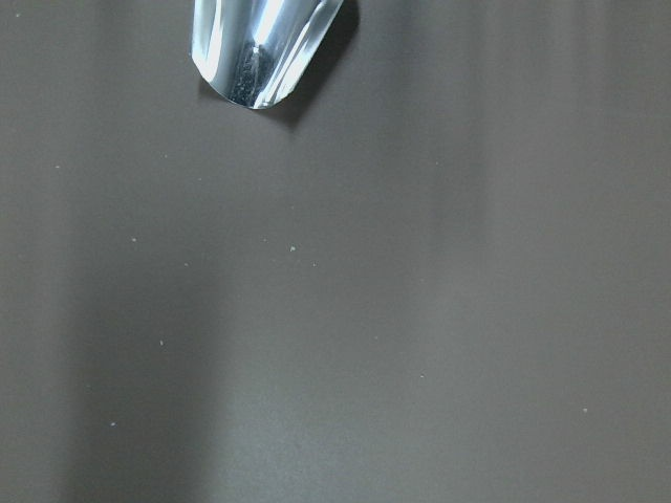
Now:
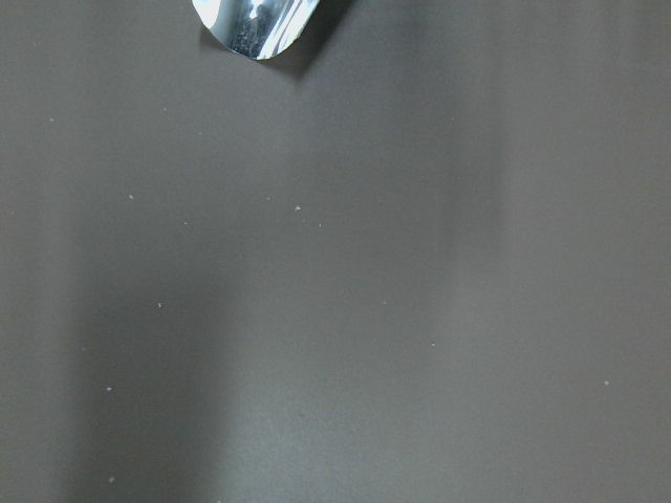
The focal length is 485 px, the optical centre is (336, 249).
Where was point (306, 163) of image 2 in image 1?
[300, 206]
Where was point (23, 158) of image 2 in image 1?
[30, 202]
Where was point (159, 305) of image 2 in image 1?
[161, 341]
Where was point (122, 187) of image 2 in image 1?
[125, 229]
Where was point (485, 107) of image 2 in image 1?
[468, 152]
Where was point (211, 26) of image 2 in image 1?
[210, 80]
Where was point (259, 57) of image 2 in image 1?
[256, 106]
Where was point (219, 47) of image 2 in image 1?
[218, 97]
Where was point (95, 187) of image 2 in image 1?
[100, 229]
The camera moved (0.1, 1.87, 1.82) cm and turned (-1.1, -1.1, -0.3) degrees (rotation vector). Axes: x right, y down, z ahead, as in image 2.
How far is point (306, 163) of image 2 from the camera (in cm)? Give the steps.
Match in image 1: (300, 206)
Lens distortion: small
Without the rotation = (300, 206) rotated by (1.1, 1.1, 0.3) degrees = (310, 196)
Parallax in y = 196 − 163 = 33 px
Pixels from centre = 196 − 249 = -53 px
Depth = (focal length × move down − pixels from centre × move ahead) / parallax = (485 × 1.87 − (-53) × 1.82) / 33 = (906.95 − (-96.46)) / 33 = 1003.41 / 33 = 30.4 cm
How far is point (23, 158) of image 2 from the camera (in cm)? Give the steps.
Match in image 1: (30, 202)
Lens distortion: small
Without the rotation = (30, 202) rotated by (1.1, 1.1, 0.3) degrees = (43, 192)
Parallax in y = 192 − 158 = 34 px
Pixels from centre = 192 − 249 = -57 px
Depth = (focal length × move down − pixels from centre × move ahead) / parallax = (485 × 1.87 − (-57) × 1.82) / 34 = (906.95 − (-103.74)) / 34 = 1010.69 / 34 = 29.7 cm
